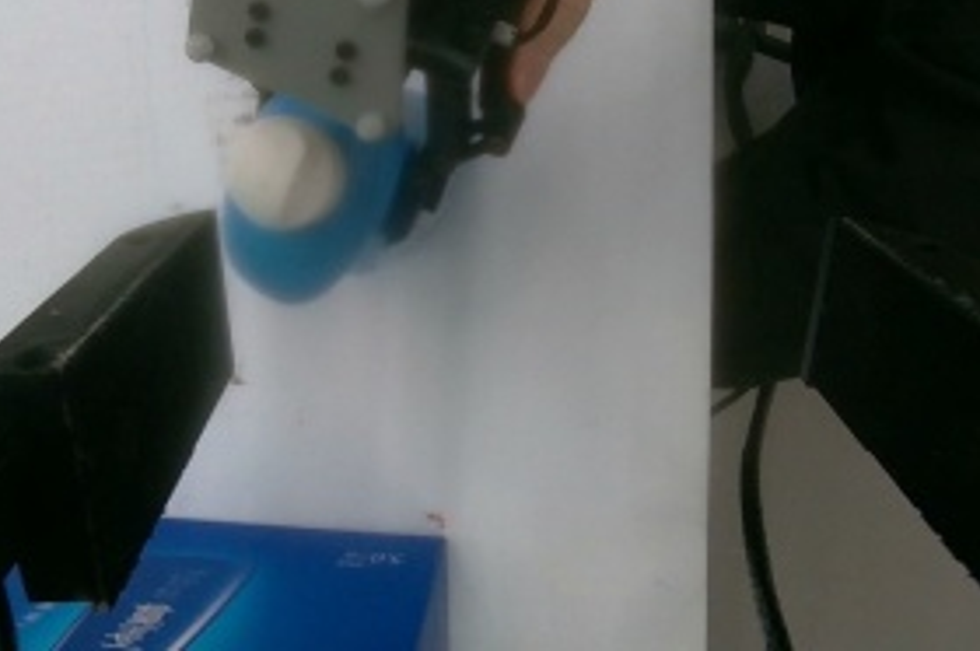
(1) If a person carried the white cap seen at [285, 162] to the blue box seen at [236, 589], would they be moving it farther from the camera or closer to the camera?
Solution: Farther
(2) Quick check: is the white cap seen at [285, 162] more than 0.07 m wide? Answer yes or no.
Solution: No
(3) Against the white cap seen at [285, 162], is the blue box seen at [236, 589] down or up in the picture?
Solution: Down
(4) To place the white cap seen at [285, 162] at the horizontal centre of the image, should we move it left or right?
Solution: Right
